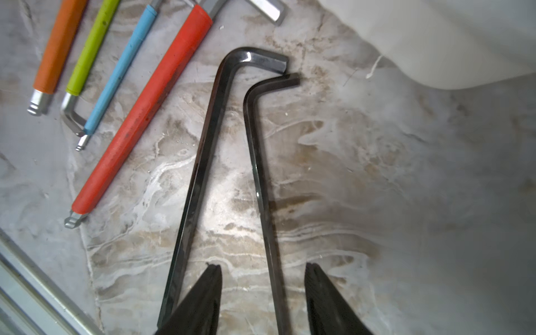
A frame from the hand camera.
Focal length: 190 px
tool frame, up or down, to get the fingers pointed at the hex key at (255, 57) Up.
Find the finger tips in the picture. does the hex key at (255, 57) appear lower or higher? Higher.
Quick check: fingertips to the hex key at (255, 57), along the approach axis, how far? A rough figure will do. 8 centimetres.
